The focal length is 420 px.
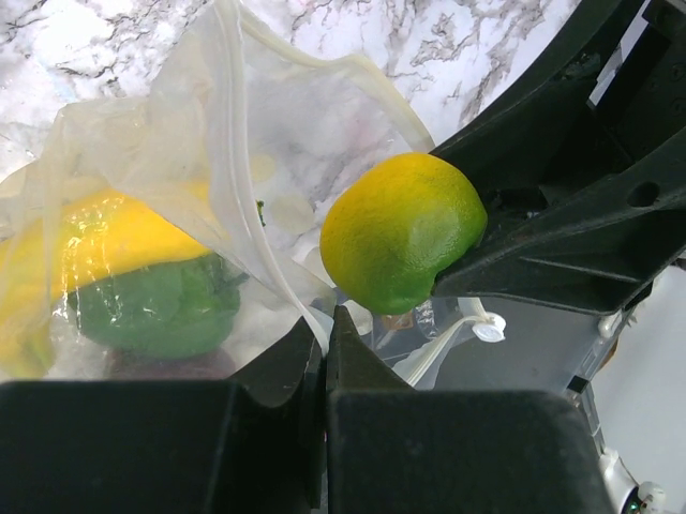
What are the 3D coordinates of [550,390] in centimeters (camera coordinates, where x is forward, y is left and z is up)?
(73.1, -35.9, -22.5)

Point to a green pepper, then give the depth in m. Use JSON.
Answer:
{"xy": [162, 305], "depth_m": 0.226}

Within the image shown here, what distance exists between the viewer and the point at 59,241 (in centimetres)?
21.5

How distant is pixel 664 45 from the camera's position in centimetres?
15.3

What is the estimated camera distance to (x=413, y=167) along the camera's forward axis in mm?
167

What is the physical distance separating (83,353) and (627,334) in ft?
9.803

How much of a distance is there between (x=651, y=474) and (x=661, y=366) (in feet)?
1.987

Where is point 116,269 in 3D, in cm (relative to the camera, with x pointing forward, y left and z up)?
(21.5, 11.8, -0.4)

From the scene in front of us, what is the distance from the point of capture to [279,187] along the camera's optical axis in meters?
0.335

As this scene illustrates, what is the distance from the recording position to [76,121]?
24.3 centimetres

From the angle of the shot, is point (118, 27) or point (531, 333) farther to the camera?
point (531, 333)

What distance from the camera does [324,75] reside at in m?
0.332

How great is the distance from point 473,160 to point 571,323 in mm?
636

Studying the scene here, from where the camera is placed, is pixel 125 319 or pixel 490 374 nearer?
pixel 125 319

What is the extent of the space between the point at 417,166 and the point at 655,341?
2.923 meters

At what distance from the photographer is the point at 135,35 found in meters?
0.254

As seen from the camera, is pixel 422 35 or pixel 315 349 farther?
pixel 422 35

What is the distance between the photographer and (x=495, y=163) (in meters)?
0.202
